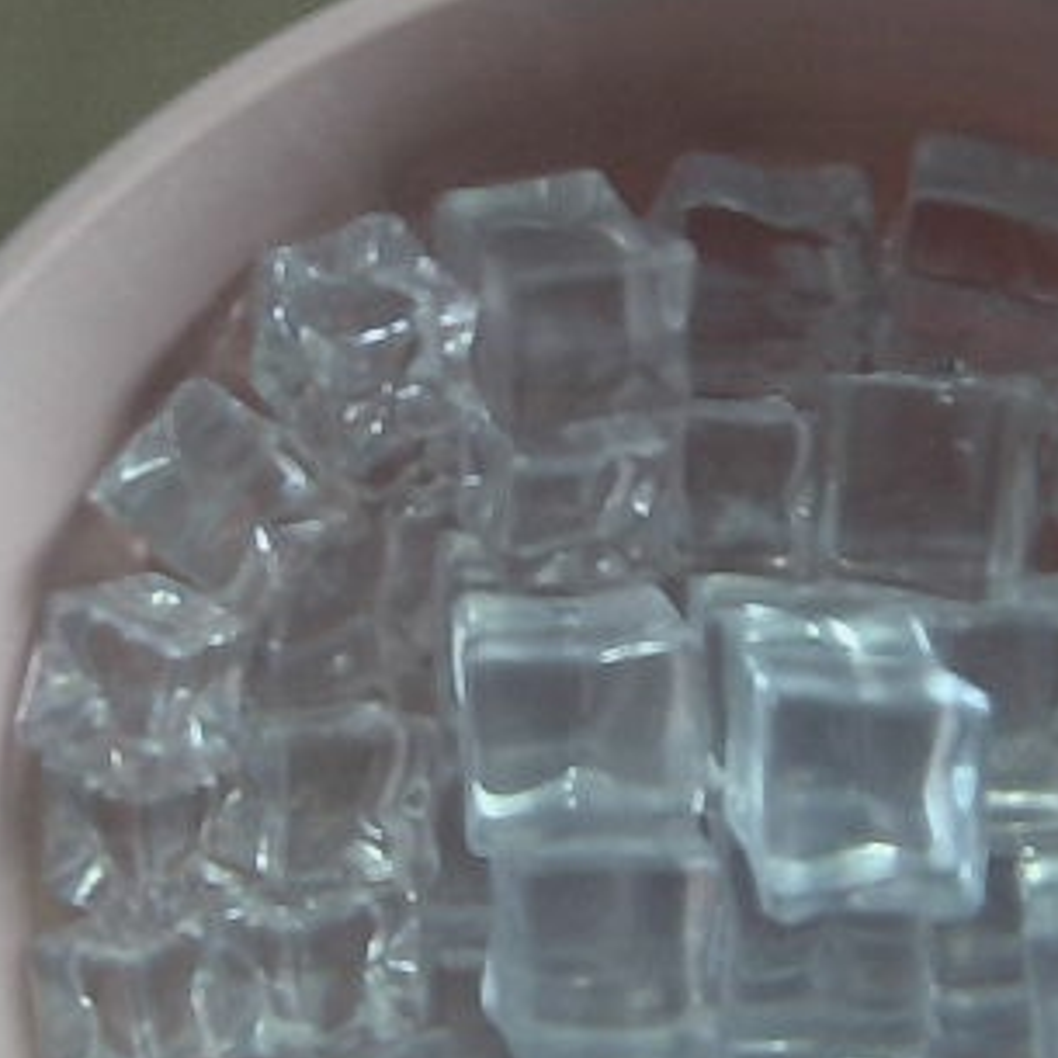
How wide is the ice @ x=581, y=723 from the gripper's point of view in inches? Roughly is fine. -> Just about 1 inch.
